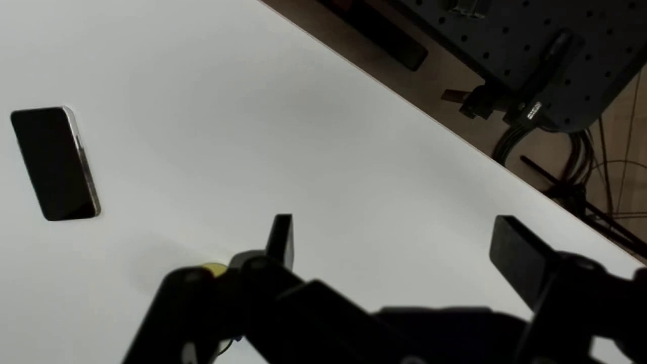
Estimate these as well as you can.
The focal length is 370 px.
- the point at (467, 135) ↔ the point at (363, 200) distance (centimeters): 96
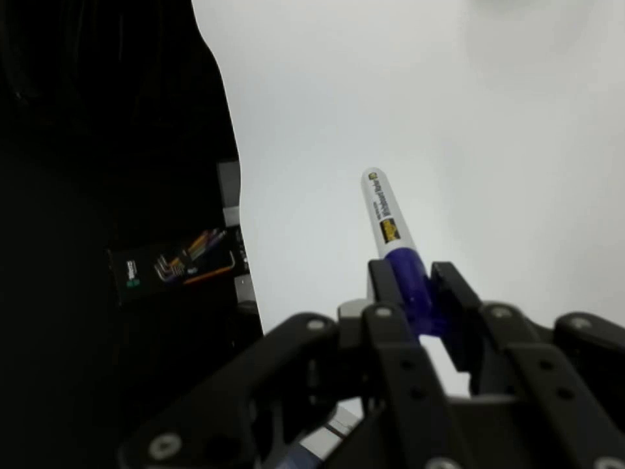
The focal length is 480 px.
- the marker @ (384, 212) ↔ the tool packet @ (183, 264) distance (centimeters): 71
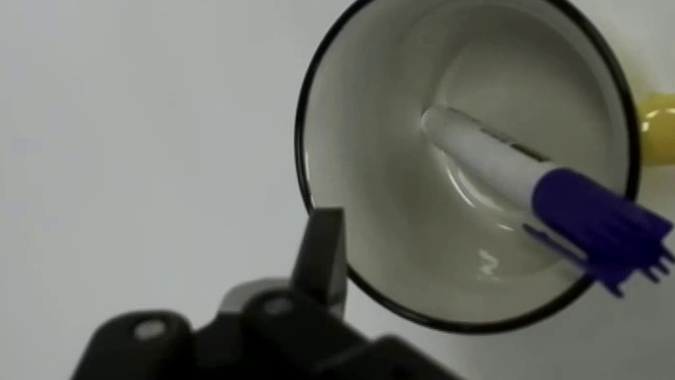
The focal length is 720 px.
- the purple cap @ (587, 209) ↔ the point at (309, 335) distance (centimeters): 8
